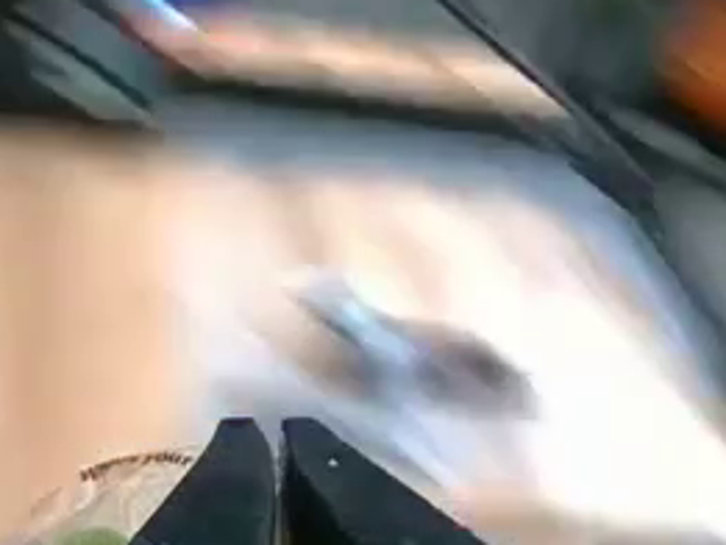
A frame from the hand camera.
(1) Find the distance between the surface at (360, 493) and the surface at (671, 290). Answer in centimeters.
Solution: About 46.5 centimeters, straight-line.
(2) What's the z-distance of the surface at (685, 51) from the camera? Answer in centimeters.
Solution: Estimated at 287.8 centimeters.
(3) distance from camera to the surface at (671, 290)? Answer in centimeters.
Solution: Depth: 52.1 centimeters.
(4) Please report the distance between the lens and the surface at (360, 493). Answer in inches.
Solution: Approximately 3.3 inches.
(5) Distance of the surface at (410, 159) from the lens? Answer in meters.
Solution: The depth is 0.572 meters.
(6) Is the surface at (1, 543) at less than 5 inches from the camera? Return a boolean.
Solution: False
